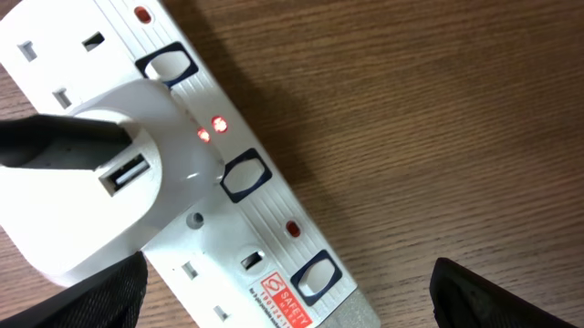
Prompt: Looking at this photo, what's the depth of point (138, 263)?
Response: 9.0 centimeters

Prompt: Guess how far point (474, 28) is from the lens.
Response: 14.5 centimeters

Prompt: From where this photo was taken, how far away is point (159, 110)?
Response: 8.9 centimeters

Prompt: How far is point (474, 28) located from point (112, 76)?
Response: 16.7 centimeters

